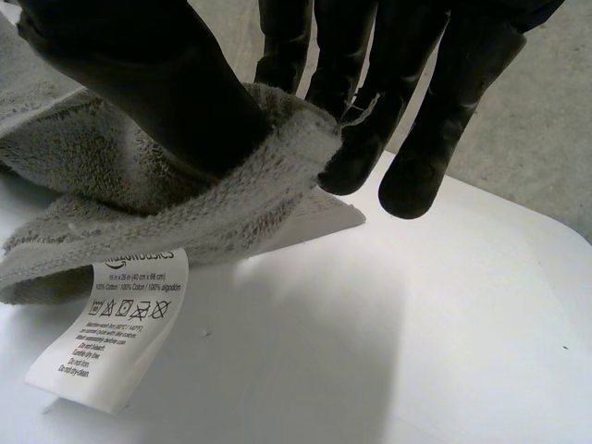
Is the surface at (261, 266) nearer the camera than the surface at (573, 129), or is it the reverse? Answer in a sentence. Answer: Between the surface at (261, 266) and the surface at (573, 129), the one more in the foreground is the surface at (261, 266).
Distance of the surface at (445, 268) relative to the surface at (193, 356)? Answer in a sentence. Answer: The direct distance between the surface at (193, 356) and the surface at (445, 268) works out to 21.6 centimeters.
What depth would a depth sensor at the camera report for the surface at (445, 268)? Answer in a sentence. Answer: The depth of the surface at (445, 268) is 29.1 centimeters.
